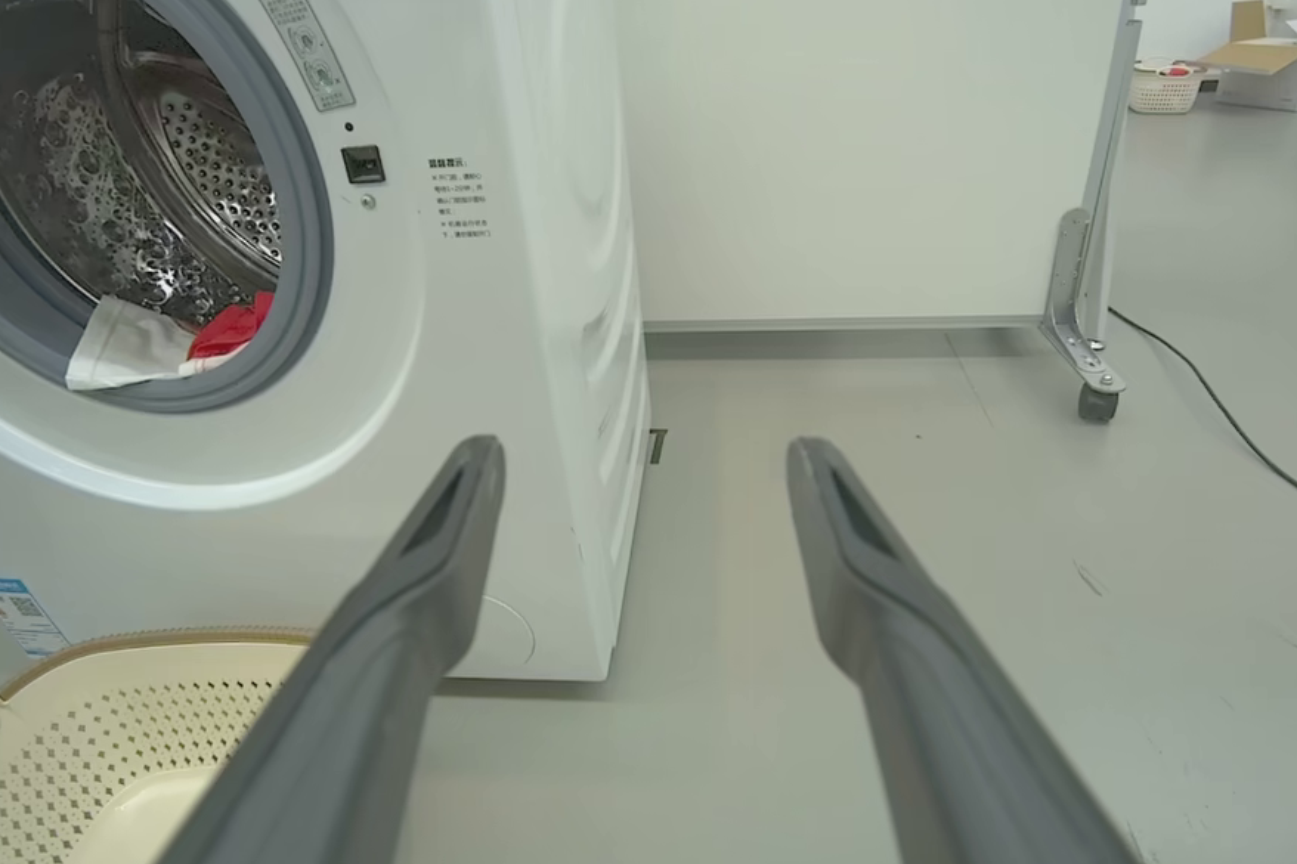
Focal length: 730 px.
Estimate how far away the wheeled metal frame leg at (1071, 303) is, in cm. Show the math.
Actual span ≈ 25.4 cm
Edge pixels: (1058, 235), (1096, 421)
Span in the image = sqrt((1096 - 1058)^2 + (421 - 235)^2) = 190 px
Distance from the camera = focal length * actual span / span in the image = 730 * 25.4 / 190 = 97.6 cm
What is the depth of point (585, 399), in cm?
55.9
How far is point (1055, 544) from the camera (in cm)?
75.1
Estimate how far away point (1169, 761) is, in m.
0.539
